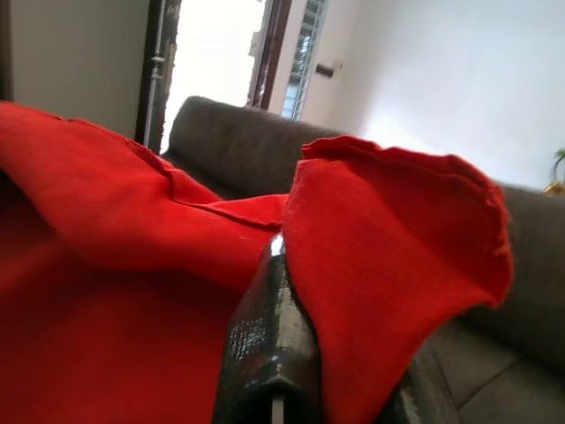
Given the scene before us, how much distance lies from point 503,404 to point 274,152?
601 mm

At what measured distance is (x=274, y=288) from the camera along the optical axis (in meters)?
0.060

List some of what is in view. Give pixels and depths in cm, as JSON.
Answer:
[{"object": "red cloth", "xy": [388, 256], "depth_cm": 6.0}]

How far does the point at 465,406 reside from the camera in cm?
49.3

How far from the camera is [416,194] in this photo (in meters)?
0.065

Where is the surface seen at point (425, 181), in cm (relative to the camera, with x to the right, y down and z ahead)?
(2.6, -0.5, 6.5)

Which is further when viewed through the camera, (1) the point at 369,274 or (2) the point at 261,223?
(2) the point at 261,223

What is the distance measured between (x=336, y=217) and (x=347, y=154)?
17 millimetres

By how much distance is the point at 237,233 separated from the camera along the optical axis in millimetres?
95

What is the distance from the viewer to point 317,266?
0.202ft

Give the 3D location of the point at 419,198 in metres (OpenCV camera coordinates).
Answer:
(0.025, -0.002, 0.065)

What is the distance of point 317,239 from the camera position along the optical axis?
2.55 inches

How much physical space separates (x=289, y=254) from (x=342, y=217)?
1.2cm

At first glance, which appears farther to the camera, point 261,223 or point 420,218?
point 261,223

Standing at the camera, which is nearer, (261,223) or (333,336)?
(333,336)

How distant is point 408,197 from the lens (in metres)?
0.066

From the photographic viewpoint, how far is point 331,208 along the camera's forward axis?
0.221 feet
